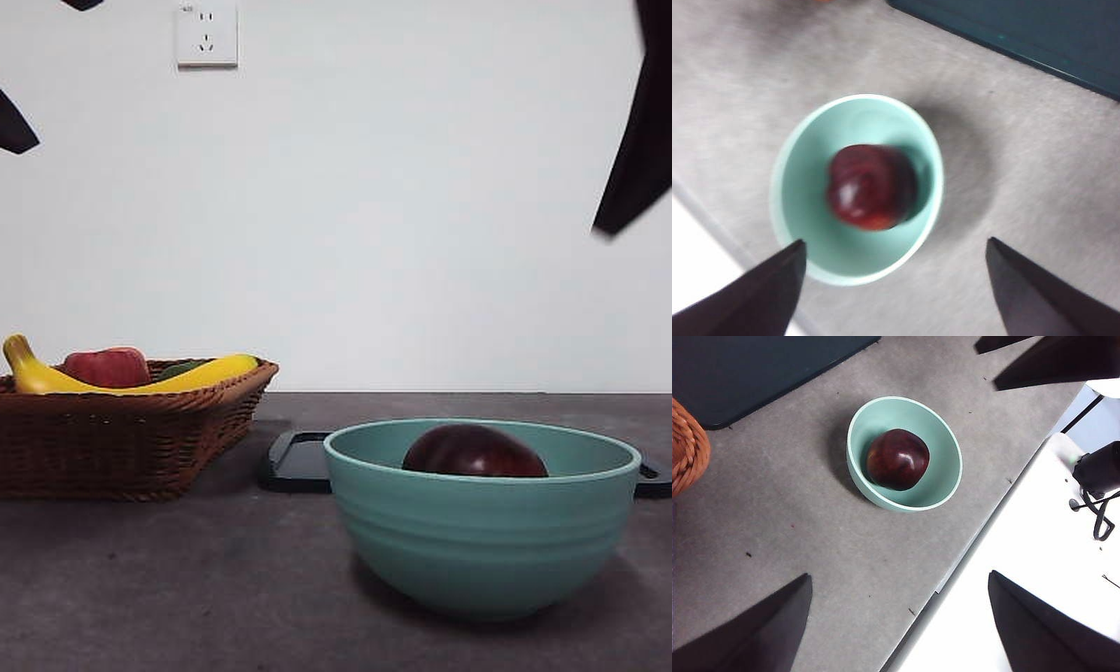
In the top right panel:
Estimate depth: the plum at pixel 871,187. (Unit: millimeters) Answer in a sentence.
The plum at pixel 871,187 sits 211 mm from the camera.
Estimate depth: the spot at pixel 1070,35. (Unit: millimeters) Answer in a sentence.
The spot at pixel 1070,35 sits 232 mm from the camera.
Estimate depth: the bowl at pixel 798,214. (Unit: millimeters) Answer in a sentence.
The bowl at pixel 798,214 sits 256 mm from the camera.
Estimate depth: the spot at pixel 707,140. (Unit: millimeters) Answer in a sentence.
The spot at pixel 707,140 sits 354 mm from the camera.
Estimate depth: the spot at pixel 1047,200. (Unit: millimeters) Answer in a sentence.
The spot at pixel 1047,200 sits 222 mm from the camera.
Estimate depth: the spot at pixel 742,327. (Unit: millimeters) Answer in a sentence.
The spot at pixel 742,327 sits 81 mm from the camera.
